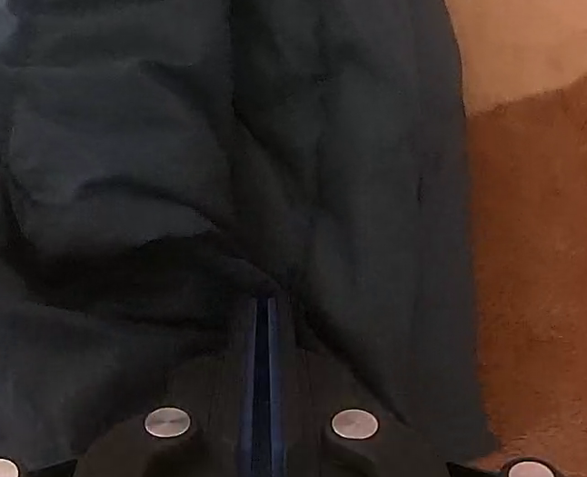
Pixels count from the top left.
Input: Which has the lower depth value, the point at (471,130) or the point at (299,379)?
Output: The point at (299,379)
Input: Depth estimate for the point at (284,189), please. Roughly is fine. Say it as you would aloud.
Output: One hundred seven millimetres
Input: What's the camera's distance to the point at (388,278)? Roughly is fine. Say it as you would aloud.
Output: One hundred four millimetres
Input: Less than 50 millimetres between the lens and the point at (331,275)? (yes/no)
Output: No
Input: how far between the point at (471,130) and the point at (331,275)
Roughly is fine. Say it as you would aloud.
Output: Ninety-three millimetres
